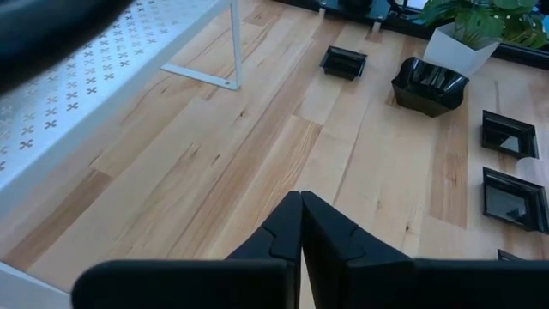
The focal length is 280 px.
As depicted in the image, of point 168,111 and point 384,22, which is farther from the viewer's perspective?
point 384,22

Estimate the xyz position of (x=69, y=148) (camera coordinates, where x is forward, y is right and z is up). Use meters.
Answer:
(0.157, -0.118, 0.005)

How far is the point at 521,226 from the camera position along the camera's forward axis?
280 mm

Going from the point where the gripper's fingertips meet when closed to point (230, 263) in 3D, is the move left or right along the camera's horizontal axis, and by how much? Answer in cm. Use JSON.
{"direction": "left", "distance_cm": 1.6}

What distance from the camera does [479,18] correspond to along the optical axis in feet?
1.115

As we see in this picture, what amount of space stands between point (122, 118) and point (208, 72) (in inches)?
5.40

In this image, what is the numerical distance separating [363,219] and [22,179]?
0.863 ft

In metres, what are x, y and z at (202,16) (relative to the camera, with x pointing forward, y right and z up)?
(0.243, -0.065, 0.124)

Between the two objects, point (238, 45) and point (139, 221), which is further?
point (238, 45)

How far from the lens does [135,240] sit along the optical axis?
0.835 feet

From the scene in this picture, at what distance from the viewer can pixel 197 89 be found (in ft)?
1.273

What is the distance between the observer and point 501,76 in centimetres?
44.9

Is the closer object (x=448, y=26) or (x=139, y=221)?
(x=139, y=221)

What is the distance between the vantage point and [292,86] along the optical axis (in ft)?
1.328

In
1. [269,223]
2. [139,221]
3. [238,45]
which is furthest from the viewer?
[238,45]

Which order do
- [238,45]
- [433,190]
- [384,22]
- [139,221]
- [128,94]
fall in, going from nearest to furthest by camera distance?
[128,94]
[139,221]
[433,190]
[238,45]
[384,22]

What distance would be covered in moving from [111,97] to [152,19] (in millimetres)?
97

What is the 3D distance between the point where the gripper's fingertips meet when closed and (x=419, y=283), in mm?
75

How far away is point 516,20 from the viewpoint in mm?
334

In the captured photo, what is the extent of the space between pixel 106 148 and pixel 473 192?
418 millimetres

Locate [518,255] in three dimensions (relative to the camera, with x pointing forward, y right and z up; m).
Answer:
(0.266, 0.234, -0.095)

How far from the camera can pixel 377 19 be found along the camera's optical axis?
1.654 ft

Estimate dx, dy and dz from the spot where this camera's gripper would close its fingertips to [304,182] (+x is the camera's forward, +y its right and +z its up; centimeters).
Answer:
(19.4, 2.0, -0.8)

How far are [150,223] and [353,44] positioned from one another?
426mm

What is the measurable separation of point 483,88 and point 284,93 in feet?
1.024

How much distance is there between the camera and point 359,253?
6.0 cm

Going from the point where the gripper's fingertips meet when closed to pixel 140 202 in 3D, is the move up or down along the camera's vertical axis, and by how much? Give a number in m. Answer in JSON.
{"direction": "down", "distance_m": 0.027}
